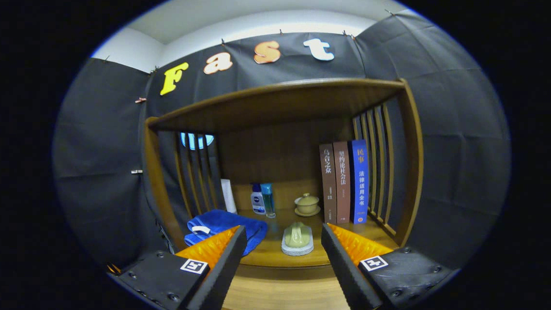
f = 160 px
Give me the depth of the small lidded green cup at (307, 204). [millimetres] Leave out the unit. 472
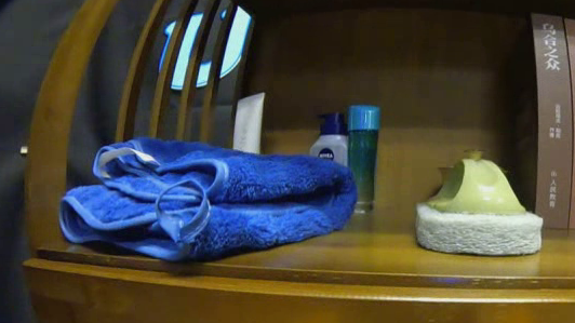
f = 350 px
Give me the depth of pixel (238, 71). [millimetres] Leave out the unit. 535
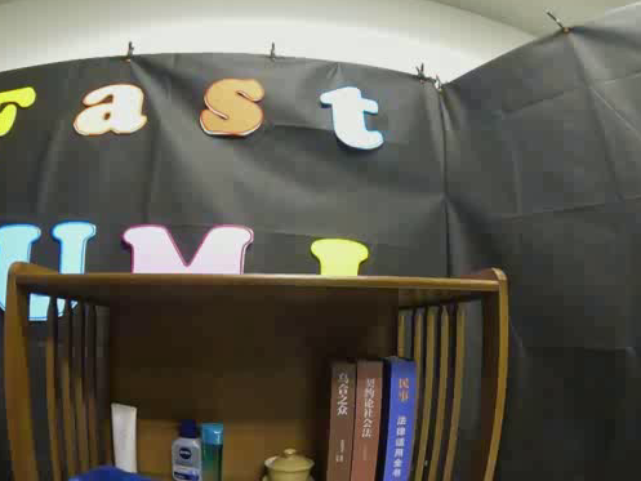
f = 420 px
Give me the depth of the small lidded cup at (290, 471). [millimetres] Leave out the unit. 578
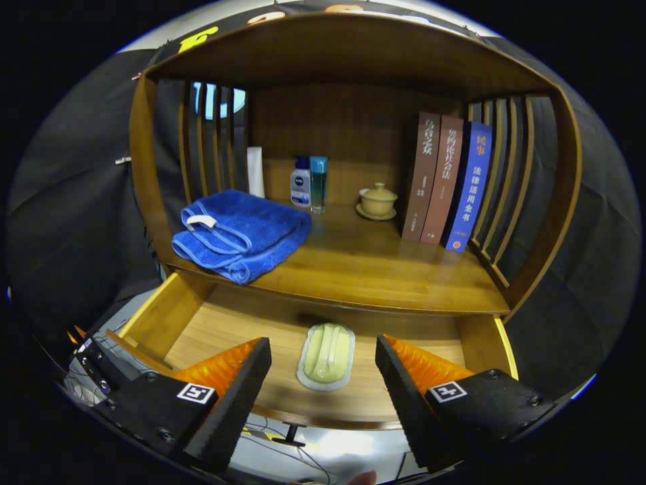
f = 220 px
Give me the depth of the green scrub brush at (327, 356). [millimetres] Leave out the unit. 261
